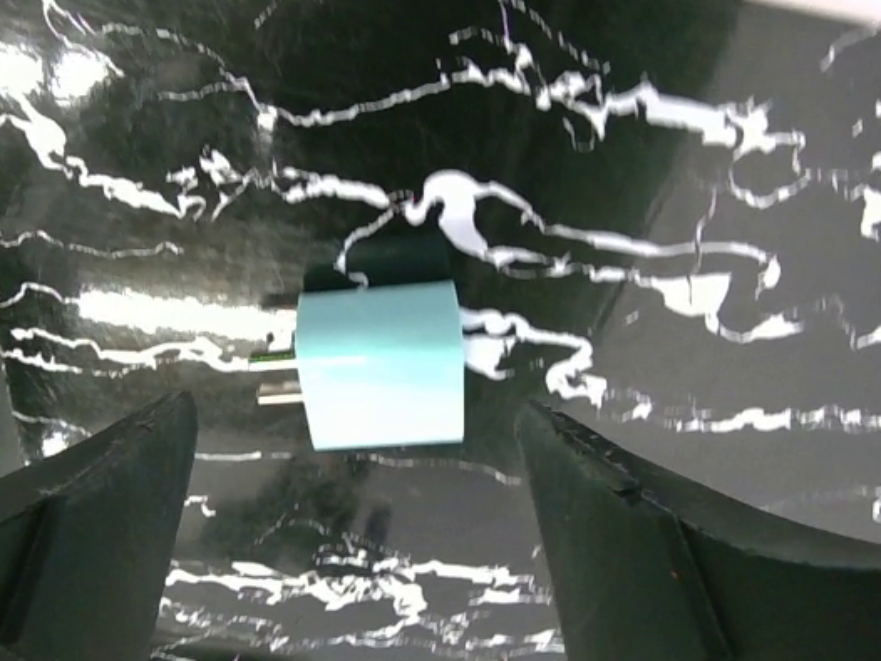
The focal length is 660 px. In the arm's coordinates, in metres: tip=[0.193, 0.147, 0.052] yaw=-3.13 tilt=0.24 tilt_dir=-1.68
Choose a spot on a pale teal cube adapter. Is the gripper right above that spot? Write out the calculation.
Pale teal cube adapter: at (381, 367)
Going straight down, the gripper lands at: (356, 365)
Gap right in the image ≈ 0.006 m
Gap up in the image ≈ -0.001 m
Image right, in the arm's axes = (cos(yaw), sin(yaw)) = (cos(-3.13), sin(-3.13)) = (-1.000, -0.012)
Image up, in the arm's axes = (-sin(yaw), cos(yaw)) = (0.012, -1.000)
Move = gap right × image right + gap up × image up = 0.006 × (-1.000, -0.012) + (-0.001) × (0.012, -1.000) = (-0.006, 0.001) m
New position = tip + move = (0.193, 0.147) + (-0.006, 0.001) = (0.187, 0.148) m
Length of the move = √((-0.006)² + 0.001²) = 0.006 m
Lined up (within 0.02 m)? 0.006 < 0.02, so yes
